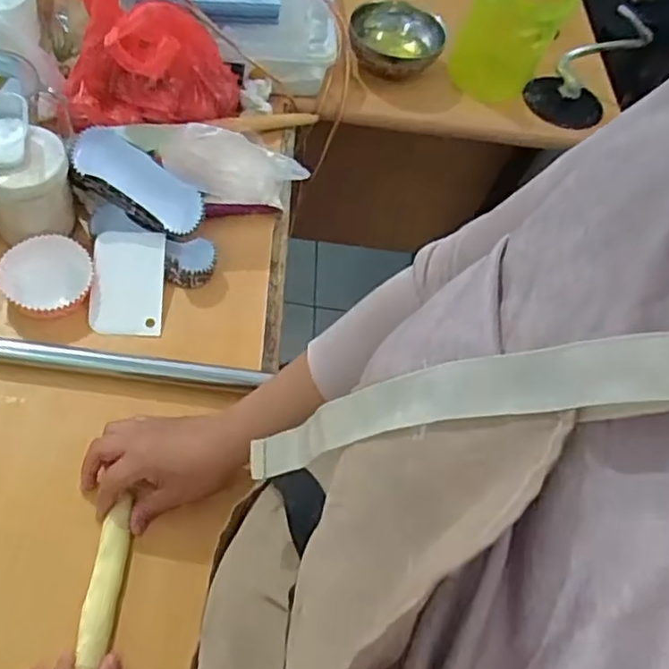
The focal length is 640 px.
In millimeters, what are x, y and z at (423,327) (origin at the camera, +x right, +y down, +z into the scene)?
(32, -3, 260)

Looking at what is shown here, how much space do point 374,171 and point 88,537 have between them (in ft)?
2.780

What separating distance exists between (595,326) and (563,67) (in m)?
0.842

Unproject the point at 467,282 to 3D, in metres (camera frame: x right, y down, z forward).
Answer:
(0.048, -0.020, 0.258)

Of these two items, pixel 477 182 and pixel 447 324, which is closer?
pixel 447 324

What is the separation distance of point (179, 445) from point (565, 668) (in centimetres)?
38.4

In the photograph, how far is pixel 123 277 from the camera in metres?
0.637

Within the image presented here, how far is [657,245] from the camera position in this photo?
0.696 ft

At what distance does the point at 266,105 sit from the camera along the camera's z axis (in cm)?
81.6

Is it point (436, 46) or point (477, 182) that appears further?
point (477, 182)

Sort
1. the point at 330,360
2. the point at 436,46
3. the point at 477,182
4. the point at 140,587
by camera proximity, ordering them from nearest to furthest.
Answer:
1. the point at 330,360
2. the point at 140,587
3. the point at 436,46
4. the point at 477,182

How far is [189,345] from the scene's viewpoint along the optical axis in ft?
2.120

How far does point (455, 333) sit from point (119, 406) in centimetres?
43.7

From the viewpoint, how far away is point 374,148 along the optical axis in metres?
1.135

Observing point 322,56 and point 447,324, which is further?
point 322,56

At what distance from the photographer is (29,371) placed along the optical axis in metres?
0.578

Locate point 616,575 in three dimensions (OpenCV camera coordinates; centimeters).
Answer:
(7.3, 6.5, 19.5)

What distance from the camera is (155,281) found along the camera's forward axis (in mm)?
647

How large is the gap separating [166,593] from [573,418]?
434 millimetres

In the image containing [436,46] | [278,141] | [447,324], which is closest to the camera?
[447,324]

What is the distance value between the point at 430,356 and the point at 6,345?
483 mm

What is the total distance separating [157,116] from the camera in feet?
2.450

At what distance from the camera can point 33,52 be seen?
68.9cm
